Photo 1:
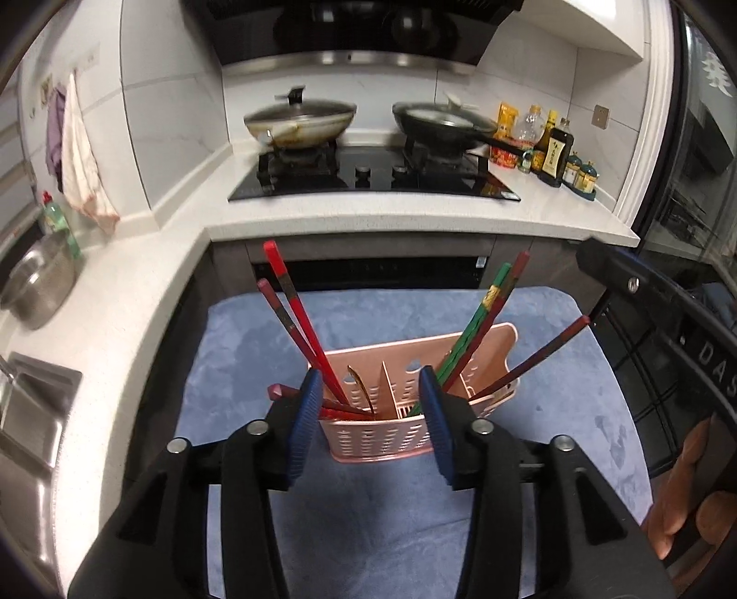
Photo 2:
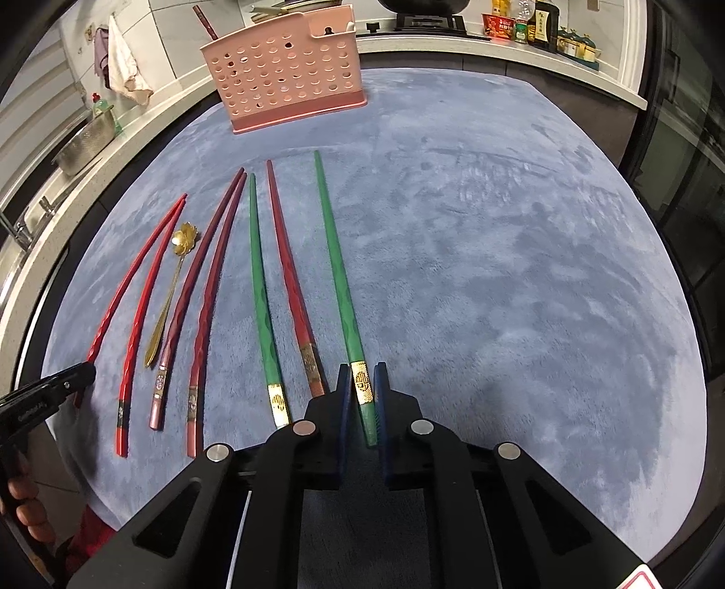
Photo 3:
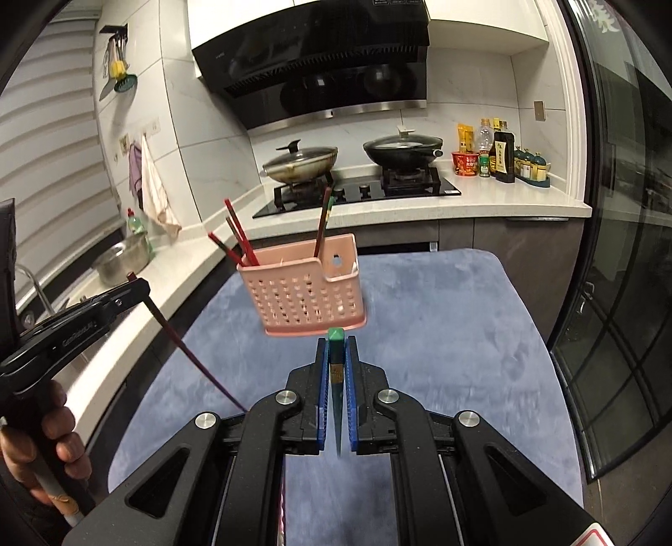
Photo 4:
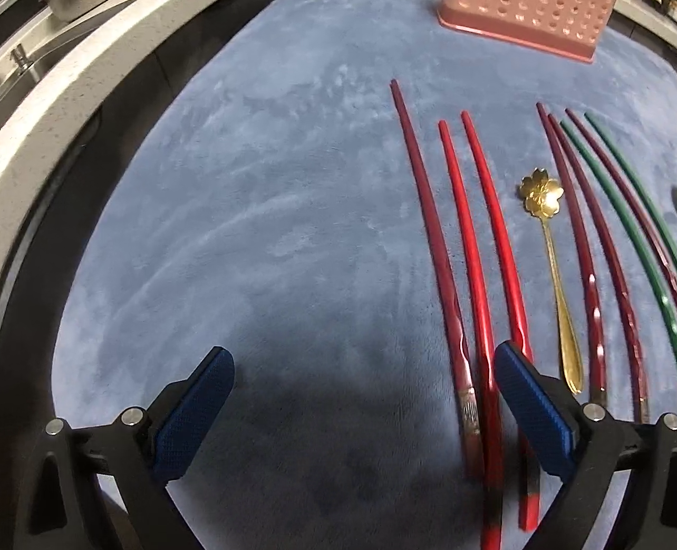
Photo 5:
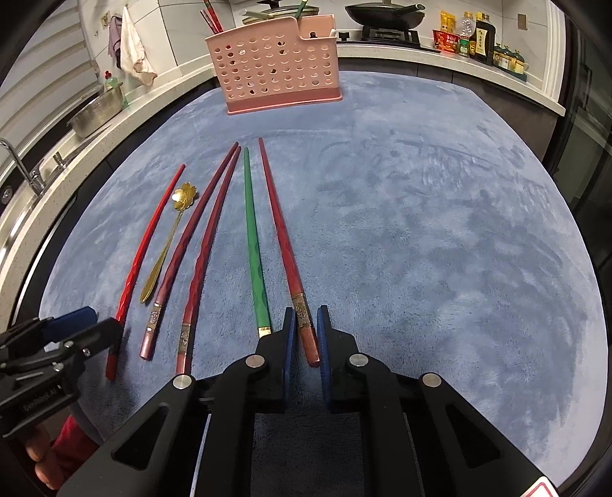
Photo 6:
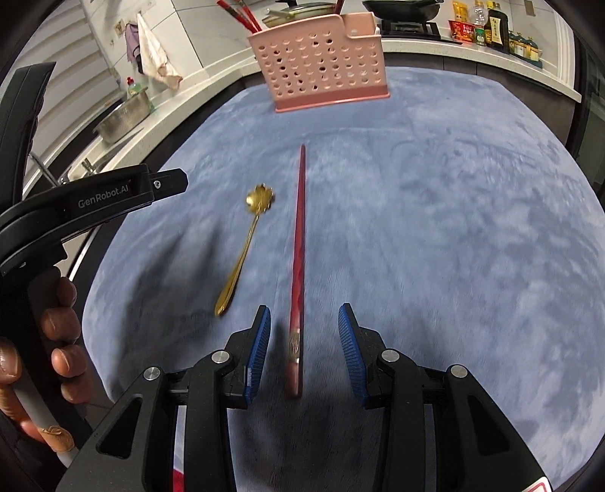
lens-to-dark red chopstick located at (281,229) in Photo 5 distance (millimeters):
161
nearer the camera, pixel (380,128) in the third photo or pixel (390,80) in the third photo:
pixel (390,80) in the third photo
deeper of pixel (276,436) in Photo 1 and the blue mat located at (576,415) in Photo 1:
blue mat located at (576,415) in Photo 1
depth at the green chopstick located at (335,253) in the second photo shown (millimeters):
166
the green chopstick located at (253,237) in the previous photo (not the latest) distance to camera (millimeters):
162
